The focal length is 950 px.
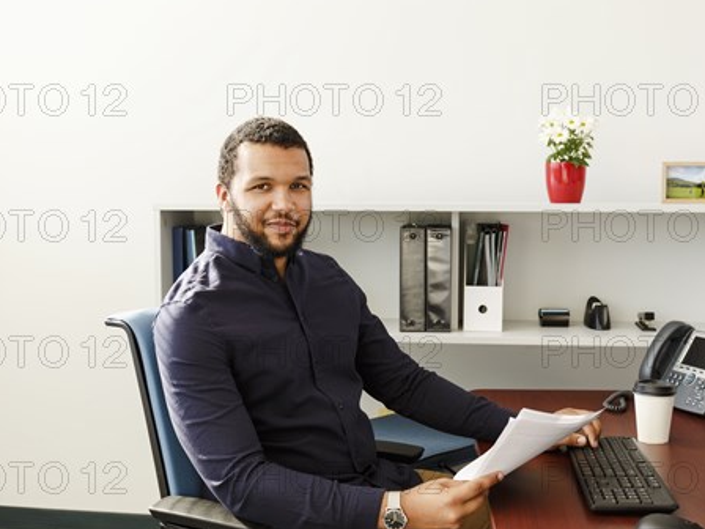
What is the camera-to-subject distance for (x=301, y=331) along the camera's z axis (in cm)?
196

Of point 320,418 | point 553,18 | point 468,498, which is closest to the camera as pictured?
point 468,498

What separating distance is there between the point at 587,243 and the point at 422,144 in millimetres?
620

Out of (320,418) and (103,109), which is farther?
(103,109)

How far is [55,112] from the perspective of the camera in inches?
130

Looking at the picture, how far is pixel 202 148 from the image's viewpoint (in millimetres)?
3217

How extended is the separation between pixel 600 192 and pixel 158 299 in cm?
141

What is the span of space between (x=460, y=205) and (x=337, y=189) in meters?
0.50

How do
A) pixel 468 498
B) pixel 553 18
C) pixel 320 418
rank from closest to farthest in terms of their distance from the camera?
pixel 468 498
pixel 320 418
pixel 553 18

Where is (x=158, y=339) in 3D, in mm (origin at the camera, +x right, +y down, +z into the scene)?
(-373, 144, 1843)

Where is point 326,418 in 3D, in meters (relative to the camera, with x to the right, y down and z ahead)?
(-0.05, 0.31, 1.94)

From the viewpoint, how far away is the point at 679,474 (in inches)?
69.8

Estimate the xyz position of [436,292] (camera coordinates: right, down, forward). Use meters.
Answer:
(0.25, 0.08, 2.81)

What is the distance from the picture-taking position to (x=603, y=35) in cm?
297

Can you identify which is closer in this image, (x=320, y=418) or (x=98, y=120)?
(x=320, y=418)

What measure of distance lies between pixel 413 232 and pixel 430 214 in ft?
0.71

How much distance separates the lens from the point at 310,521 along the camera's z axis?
1674 mm

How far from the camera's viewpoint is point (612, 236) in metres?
3.03

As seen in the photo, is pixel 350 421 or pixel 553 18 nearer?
pixel 350 421

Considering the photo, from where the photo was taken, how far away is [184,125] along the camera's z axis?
3.22 metres

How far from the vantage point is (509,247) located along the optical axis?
121 inches

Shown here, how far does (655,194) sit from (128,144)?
1751 mm

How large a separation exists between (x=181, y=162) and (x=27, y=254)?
654 mm
